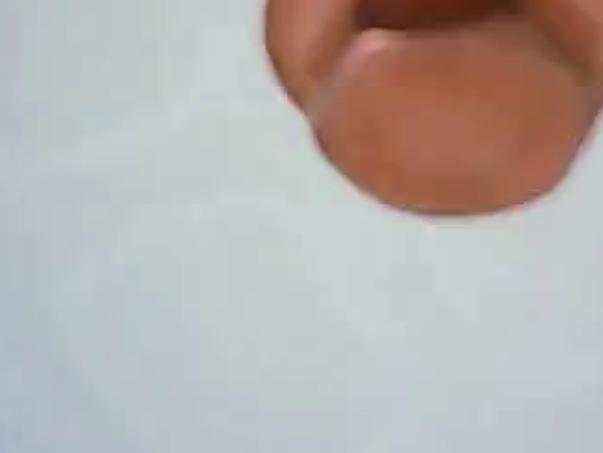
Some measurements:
Which is farther from the spot the photo was taken from, the spot at (447, 256) or the spot at (133, 258)? Use a full sentence.
=> Of the spot at (447, 256) and the spot at (133, 258), the one with the larger depth is the spot at (447, 256).
What's the camera's distance to the spot at (329, 437) in inches? Use a full sentence.
=> The z-distance from the camera to the spot at (329, 437) is 9.8 inches.
How far back from the lens is the spot at (67, 17) in inches? Use a full sentence.
=> The z-distance from the camera to the spot at (67, 17) is 9.5 inches.
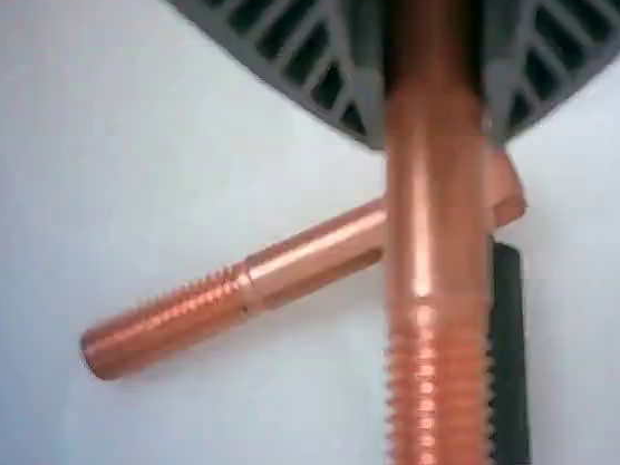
Which is farther from the spot the photo was taken from, the spot at (218, 98) or the spot at (252, 399)? Use a full sentence.
=> Of the spot at (218, 98) and the spot at (252, 399), the one with the larger depth is the spot at (252, 399).
What's the camera's distance to the spot at (309, 194) in inches? Use a full sentence.
=> The z-distance from the camera to the spot at (309, 194) is 7.1 inches.
How far back from the lens is the spot at (173, 225) in inches? Use a full sentence.
=> The z-distance from the camera to the spot at (173, 225) is 7.1 inches.
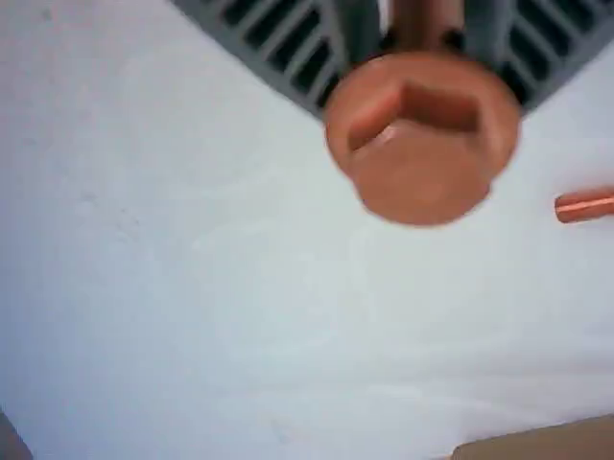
What's the camera's distance to the spot at (163, 188) in inches? Use a full sentence.
=> The z-distance from the camera to the spot at (163, 188) is 10.9 inches.
How far back from the lens is the spot at (288, 225) in inches? Use a full sentence.
=> The z-distance from the camera to the spot at (288, 225) is 11.4 inches.
